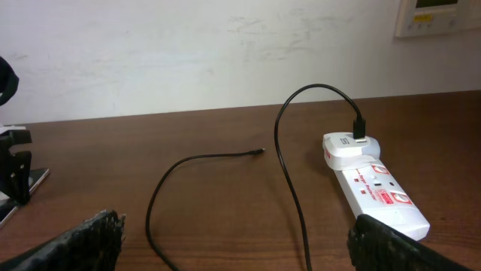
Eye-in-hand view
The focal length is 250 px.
<question>For a person standing where the camera is and facing the same way, which hand, right or left, is nearer to the white plug @ (349, 150)?</question>
<answer>right</answer>
<question>If this image is rotated 90 degrees counterclockwise, would the socket @ (376, 187) end up below or above the gripper?</question>
<answer>above</answer>
<question>If I slice the image with a vertical cut through the gripper, which piece, right or left, would not contain the socket @ (376, 187)?</question>
<answer>left</answer>
